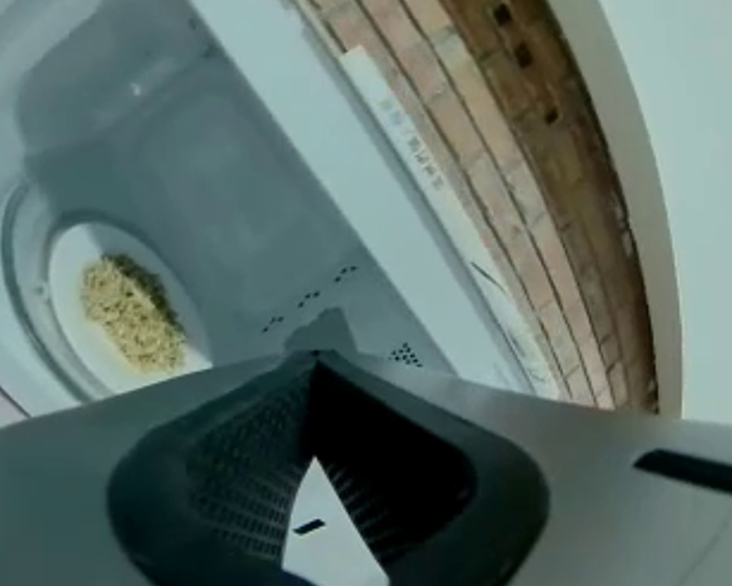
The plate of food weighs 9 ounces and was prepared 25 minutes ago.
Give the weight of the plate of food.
The plate of food weighs 9 ounces.
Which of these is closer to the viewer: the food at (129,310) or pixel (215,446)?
Pixel (215,446), it seems.
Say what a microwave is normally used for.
Heating food
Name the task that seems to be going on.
Microwaving a plate of food
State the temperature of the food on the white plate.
The photo can't show how hot or cold the food is, so I can't tell.
